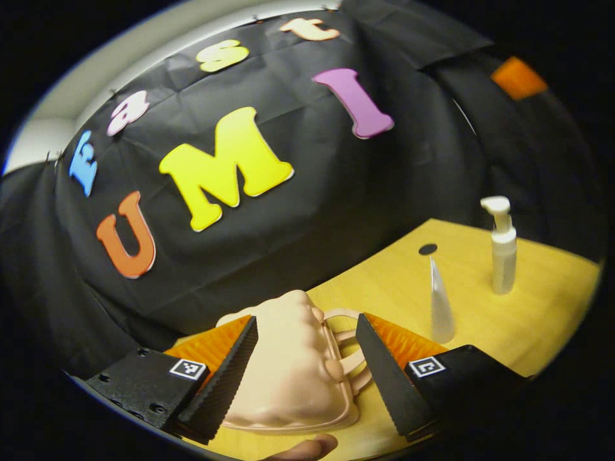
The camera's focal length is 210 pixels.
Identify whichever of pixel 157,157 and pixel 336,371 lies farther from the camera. pixel 157,157
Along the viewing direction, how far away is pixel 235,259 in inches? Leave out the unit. 21.6
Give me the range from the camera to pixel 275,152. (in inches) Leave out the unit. 19.8
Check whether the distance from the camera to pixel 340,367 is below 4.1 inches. no
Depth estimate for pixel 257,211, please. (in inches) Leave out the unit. 20.7
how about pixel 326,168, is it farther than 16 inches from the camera yes
